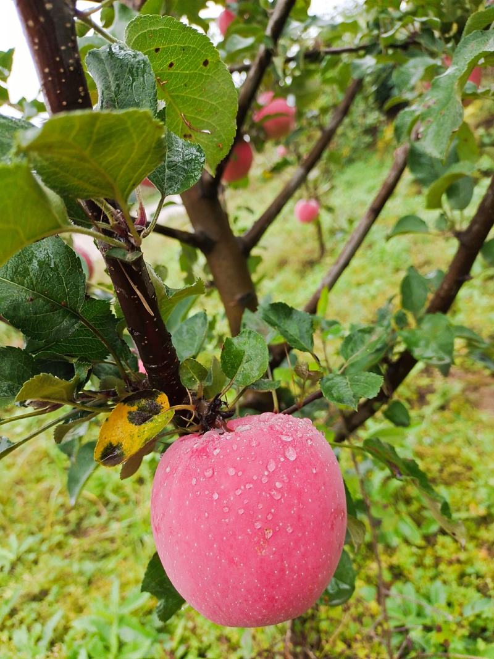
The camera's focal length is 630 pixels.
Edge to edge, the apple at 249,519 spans 79 millimetres.
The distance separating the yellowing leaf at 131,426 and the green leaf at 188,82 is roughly 135 millimetres.
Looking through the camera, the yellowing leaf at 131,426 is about 244 millimetres away.
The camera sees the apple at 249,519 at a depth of 246 millimetres.
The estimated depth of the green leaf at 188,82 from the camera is 244 millimetres.
